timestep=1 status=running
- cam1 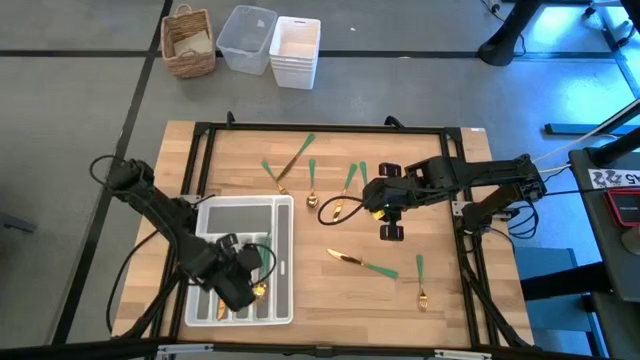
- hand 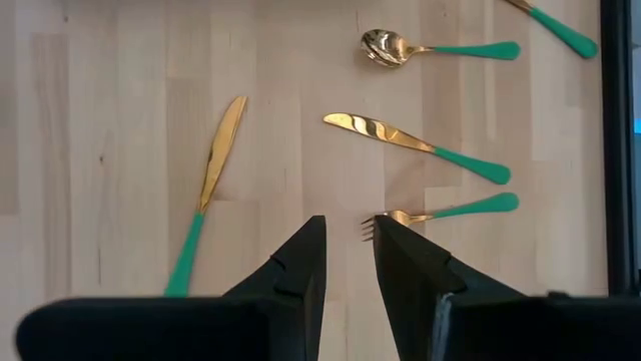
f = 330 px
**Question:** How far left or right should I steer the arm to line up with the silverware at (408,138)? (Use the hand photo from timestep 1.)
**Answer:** right by 3.5 in

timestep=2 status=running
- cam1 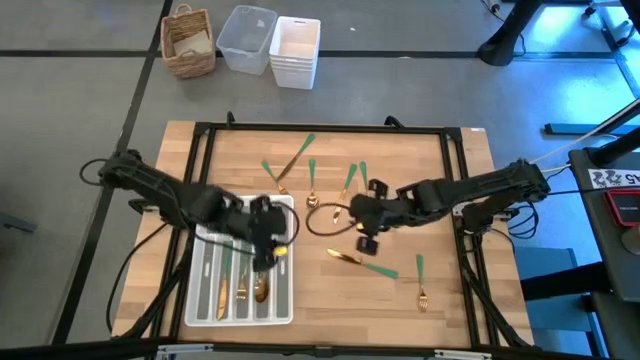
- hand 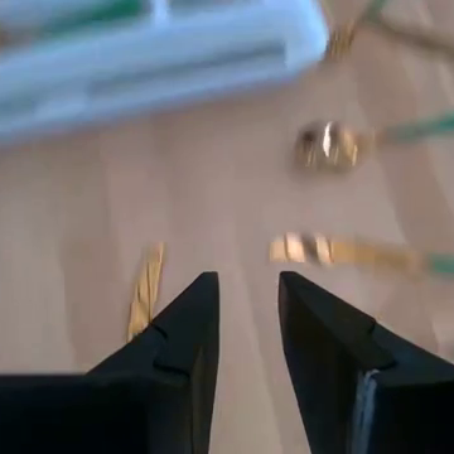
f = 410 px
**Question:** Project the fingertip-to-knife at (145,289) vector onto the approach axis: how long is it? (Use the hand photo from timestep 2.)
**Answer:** 7.4 in

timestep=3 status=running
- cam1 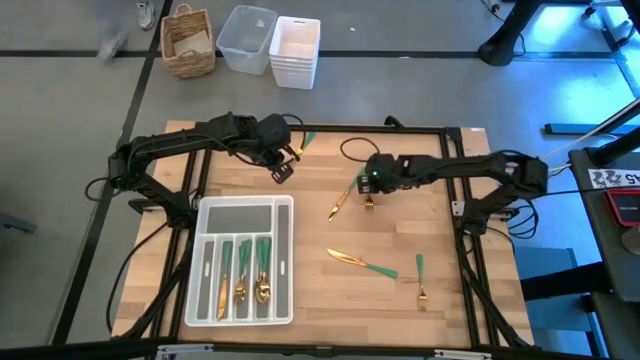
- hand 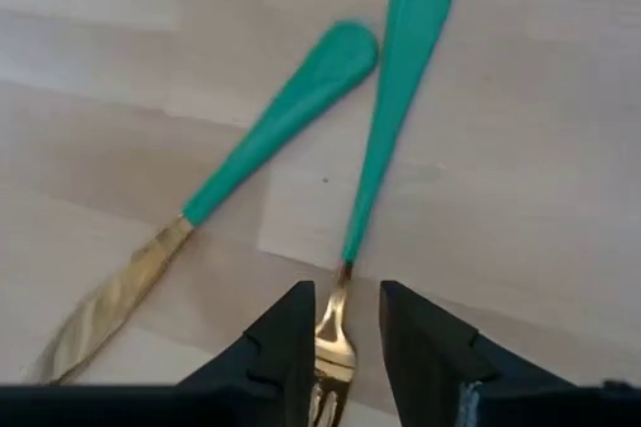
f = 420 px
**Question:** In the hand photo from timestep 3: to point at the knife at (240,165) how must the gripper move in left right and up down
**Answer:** left by 1.6 in, up by 0.8 in

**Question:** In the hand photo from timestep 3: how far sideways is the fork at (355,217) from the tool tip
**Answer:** right by 0.2 in

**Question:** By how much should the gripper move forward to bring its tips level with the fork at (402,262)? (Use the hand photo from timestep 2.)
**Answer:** 8.2 in

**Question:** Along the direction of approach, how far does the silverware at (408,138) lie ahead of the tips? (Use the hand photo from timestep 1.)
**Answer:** 10.5 in

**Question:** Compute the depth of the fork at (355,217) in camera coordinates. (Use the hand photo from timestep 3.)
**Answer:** 6.2 in

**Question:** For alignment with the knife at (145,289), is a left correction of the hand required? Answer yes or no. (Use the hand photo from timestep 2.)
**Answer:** yes

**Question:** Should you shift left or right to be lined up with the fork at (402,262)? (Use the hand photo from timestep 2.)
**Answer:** right

